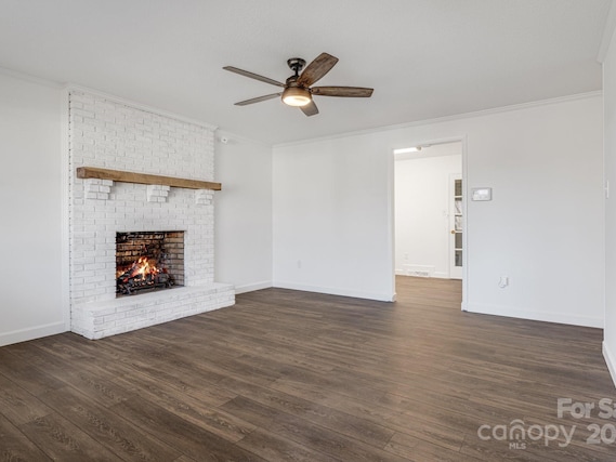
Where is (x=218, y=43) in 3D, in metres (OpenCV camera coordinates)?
(-0.72, -1.50, 2.89)

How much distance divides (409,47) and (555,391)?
2.77 metres

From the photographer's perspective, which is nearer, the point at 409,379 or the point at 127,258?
the point at 409,379

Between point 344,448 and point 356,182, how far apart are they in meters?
4.21

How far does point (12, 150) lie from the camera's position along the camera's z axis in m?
3.55

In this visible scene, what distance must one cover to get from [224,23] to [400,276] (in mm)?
6465

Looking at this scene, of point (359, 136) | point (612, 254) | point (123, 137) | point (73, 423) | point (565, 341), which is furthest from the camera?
point (359, 136)

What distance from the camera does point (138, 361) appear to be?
304 cm

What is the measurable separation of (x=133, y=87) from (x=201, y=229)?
2.03 meters

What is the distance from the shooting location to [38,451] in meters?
1.89

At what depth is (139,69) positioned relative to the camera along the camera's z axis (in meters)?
3.42

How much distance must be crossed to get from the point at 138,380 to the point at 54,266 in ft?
6.38

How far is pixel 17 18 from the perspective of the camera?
2.62m

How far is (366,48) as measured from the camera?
2906 millimetres

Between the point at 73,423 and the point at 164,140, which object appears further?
the point at 164,140

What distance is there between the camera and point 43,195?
3757 mm

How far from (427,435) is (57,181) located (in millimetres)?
4139

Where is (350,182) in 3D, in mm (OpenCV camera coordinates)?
(676, -772, 5633)

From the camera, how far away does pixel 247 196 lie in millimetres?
6083

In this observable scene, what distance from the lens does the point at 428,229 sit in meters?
7.88

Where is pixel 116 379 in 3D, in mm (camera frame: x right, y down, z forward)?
(-1417, 1100, 2711)

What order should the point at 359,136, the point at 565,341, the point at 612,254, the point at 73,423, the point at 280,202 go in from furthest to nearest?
the point at 280,202 > the point at 359,136 > the point at 565,341 > the point at 612,254 > the point at 73,423

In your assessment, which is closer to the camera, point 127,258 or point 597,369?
point 597,369
